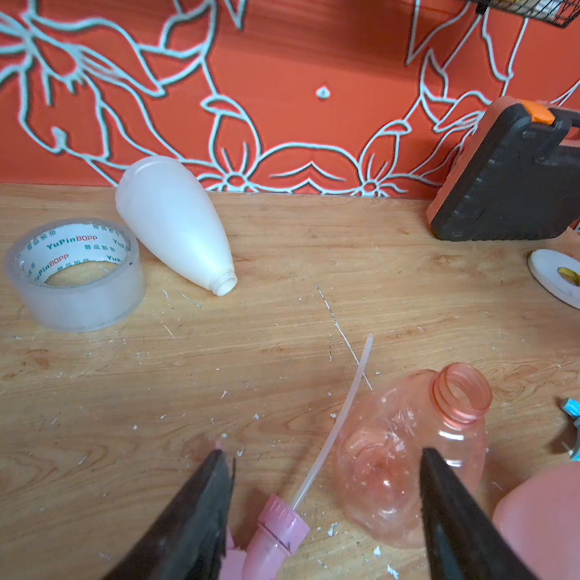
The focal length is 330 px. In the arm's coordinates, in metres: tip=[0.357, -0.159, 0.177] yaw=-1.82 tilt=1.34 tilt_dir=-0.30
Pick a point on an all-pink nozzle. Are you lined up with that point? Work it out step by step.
All-pink nozzle: pixel (274, 532)
Where the gripper would land if lowered straight down: (276, 569)
Offset right in the image ≈ -0.004 m
Offset up in the image ≈ 0.015 m
Image right, in the arm's axes = (cos(yaw), sin(yaw)) = (cos(-1.82), sin(-1.82)) = (-0.247, -0.969)
Image up, in the arm's axes = (-sin(yaw), cos(yaw)) = (0.969, -0.247)
Move = offset right · image right + offset up · image up = -0.004 · (-0.247, -0.969) + 0.015 · (0.969, -0.247) = (0.016, 0.000) m
Goal = tip + move = (0.357, -0.159) + (0.016, 0.000) = (0.373, -0.159) m
Distance to move = √(0.016² + 0.000²) = 0.016 m
Lined up (within 0.02 m)? 0.016 < 0.02, so yes
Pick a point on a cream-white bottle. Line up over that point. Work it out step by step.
Cream-white bottle: pixel (175, 221)
Where the gripper would land if lowered straight down: (276, 569)
Offset right in the image ≈ -0.120 m
Offset up in the image ≈ 0.208 m
Image right, in the arm's axes = (cos(yaw), sin(yaw)) = (cos(-1.82), sin(-1.82)) = (-0.247, -0.969)
Image up, in the arm's axes = (-sin(yaw), cos(yaw)) = (0.969, -0.247)
Move = offset right · image right + offset up · image up = -0.120 · (-0.247, -0.969) + 0.208 · (0.969, -0.247) = (0.231, 0.065) m
Goal = tip + move = (0.357, -0.159) + (0.231, 0.065) = (0.588, -0.094) m
Distance to move = √(0.231² + 0.065²) = 0.240 m
Lined up to begin with (within 0.02 m)? 0.240 ≥ 0.02, so no
